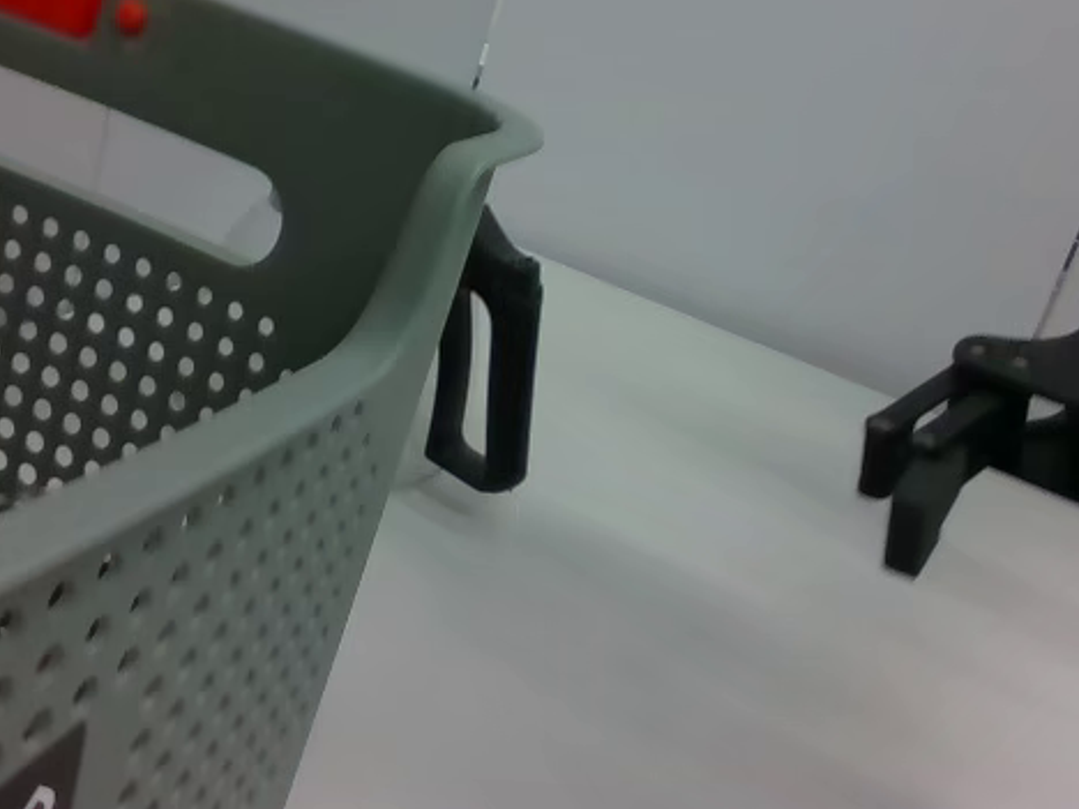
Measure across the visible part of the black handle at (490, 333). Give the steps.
Actual span ≈ 10.0 cm
Edge pixels: (473, 486), (502, 229)
Span in the image = √((502 - 473)² + (486 - 229)²) = 259 px
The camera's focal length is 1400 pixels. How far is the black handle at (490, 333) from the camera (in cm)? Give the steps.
Distance from the camera = focal length × actual span / span in the image = 1400 × 10.0 / 259 = 54.1 cm
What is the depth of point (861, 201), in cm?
87.2
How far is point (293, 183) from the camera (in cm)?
34.5
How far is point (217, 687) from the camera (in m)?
0.25
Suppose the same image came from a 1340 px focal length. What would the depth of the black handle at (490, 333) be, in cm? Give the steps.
Distance from the camera = focal length × actual span / span in the image = 1340 × 10.0 / 259 = 51.7 cm
